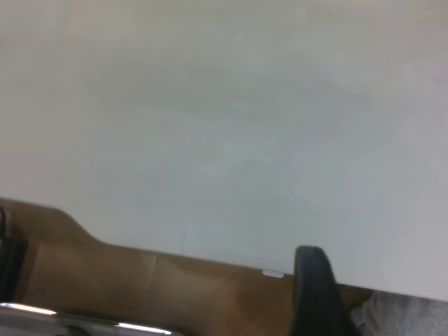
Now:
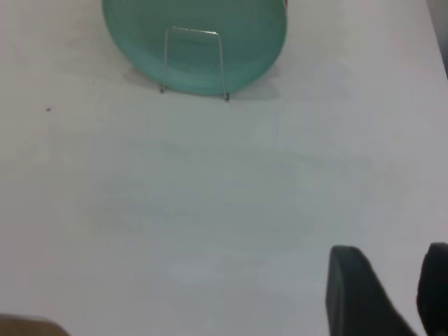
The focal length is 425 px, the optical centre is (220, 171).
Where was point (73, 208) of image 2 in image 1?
[82, 93]
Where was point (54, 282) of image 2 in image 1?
[65, 172]
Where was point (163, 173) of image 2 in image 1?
[182, 59]
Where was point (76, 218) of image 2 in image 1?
[86, 105]
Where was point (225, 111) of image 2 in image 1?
out of view
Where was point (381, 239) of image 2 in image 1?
[419, 151]
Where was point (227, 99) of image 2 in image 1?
out of view
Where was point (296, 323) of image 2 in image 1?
[314, 232]
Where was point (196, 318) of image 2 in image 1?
[211, 220]
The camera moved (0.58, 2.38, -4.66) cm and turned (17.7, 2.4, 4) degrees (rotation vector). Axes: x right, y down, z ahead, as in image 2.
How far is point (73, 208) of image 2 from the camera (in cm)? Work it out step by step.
Same point in image 1: (82, 93)
Lens distortion: small
With the camera's turn undone = (82, 93) rotated by (-17.7, -2.4, -4) degrees = (62, 236)
Shift in y = 236 − 208 = 28 px
Pixels from centre = 236 − 171 = 65 px
Depth = (focal length × move down − pixels from centre × move ahead) ÷ shift = (425 × 2.38 − 65 × (-4.66)) ÷ 28 = (1011.5 − (-302.9)) ÷ 28 = 1314.4 ÷ 28 = 46.9 cm
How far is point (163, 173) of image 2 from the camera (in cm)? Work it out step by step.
Same point in image 1: (182, 59)
Lens distortion: small
With the camera's turn undone = (182, 59) rotated by (-17.7, -2.4, -4) degrees = (162, 196)
Shift in y = 196 − 173 = 23 px
Pixels from centre = 196 − 171 = 25 px
Depth = (focal length × move down − pixels from centre × move ahead) ÷ shift = (425 × 2.38 − 25 × (-4.66)) ÷ 23 = (1011.5 − (-116.5)) ÷ 23 = 1128 ÷ 23 = 49.0 cm
